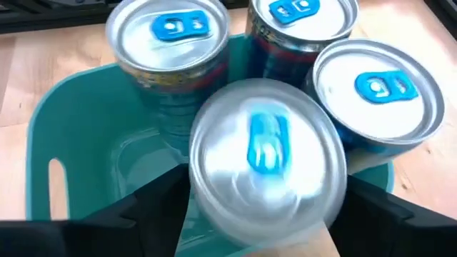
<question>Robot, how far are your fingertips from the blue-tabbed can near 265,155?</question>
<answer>3.7 centimeters</answer>
